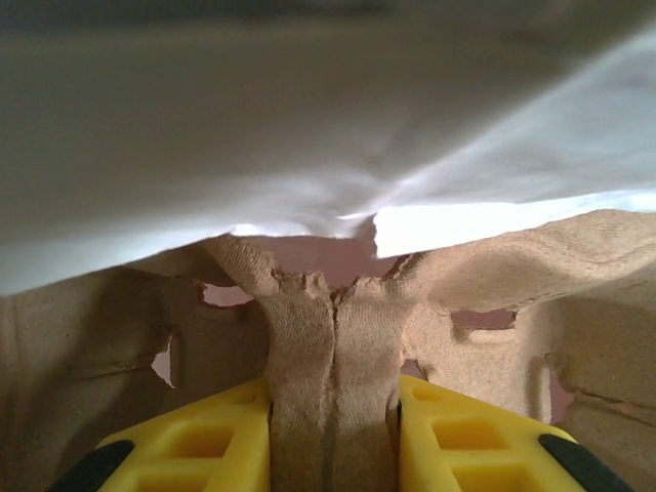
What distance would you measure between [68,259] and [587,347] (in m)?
0.137

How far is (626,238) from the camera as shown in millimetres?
81

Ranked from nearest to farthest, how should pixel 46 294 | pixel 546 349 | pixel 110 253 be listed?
pixel 110 253 < pixel 46 294 < pixel 546 349

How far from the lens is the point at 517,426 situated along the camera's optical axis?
66mm

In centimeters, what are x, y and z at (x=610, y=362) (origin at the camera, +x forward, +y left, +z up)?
(11.8, -8.3, -3.5)

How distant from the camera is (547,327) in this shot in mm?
123

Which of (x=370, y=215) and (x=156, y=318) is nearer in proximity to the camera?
(x=370, y=215)

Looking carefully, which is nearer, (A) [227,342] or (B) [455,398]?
(B) [455,398]

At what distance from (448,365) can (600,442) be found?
2.20 inches

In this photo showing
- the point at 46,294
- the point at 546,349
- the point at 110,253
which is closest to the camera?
the point at 110,253

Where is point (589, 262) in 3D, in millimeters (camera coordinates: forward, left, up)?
(83, -54, -4)

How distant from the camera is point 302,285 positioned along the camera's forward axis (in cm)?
6.9

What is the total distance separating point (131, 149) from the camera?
0.048 meters

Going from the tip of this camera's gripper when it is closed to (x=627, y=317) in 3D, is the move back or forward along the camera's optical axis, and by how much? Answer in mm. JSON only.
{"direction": "forward", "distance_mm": 21}

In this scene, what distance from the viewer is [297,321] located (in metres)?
0.068

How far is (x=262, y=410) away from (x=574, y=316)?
0.101 m

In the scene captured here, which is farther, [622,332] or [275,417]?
[622,332]

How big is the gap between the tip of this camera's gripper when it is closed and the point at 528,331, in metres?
0.065

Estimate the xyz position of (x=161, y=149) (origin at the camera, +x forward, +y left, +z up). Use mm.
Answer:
(49, 20, 12)

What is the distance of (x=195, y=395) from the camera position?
0.111 m

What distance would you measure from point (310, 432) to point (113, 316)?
7.0 centimetres

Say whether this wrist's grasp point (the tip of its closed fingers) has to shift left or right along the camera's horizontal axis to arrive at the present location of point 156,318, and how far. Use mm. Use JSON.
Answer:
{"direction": "left", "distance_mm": 50}

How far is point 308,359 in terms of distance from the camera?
0.067 metres

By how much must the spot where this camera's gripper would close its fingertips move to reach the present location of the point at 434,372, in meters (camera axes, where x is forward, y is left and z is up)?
(0.014, -0.027, 0.001)

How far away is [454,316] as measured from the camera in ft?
0.372

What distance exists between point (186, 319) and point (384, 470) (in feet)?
0.223
